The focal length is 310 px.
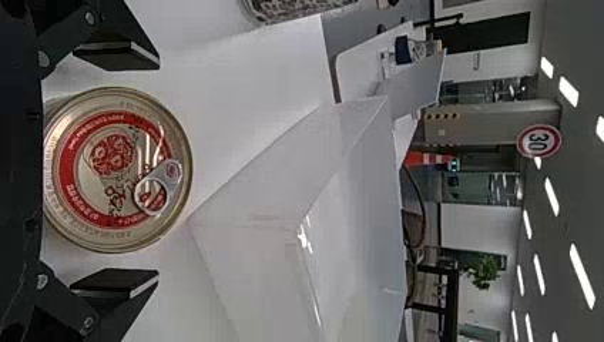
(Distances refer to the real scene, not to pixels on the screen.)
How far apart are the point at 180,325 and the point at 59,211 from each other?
0.420ft

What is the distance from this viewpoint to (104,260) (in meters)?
0.166

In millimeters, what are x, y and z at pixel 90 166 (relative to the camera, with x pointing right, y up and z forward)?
(-92, 2, 132)

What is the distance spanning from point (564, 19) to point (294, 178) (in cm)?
803.5

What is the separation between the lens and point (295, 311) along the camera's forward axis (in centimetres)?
19.7

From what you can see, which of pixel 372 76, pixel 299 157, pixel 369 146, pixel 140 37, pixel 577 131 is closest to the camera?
pixel 140 37

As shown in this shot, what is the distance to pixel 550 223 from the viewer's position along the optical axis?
21.162 feet

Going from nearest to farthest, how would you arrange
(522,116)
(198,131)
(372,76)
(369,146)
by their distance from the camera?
(198,131) < (369,146) < (372,76) < (522,116)

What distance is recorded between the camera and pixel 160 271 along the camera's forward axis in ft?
0.647

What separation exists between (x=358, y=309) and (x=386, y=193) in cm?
20.3

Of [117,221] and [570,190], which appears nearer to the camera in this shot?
[117,221]

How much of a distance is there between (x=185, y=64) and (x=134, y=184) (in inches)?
4.03

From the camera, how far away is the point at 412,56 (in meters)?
1.333

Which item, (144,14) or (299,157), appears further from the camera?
(299,157)

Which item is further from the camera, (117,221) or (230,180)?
(230,180)

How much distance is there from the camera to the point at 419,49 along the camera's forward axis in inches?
55.94

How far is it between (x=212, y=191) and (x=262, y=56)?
0.141 metres

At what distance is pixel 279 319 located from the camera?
0.695ft

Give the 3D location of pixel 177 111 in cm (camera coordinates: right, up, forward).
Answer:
(-8.4, 3.9, 20.8)

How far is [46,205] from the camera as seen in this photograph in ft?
0.387

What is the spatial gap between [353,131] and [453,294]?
5.377ft

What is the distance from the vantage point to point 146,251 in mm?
188

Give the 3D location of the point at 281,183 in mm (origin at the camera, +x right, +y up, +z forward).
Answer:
(-15, -9, 222)
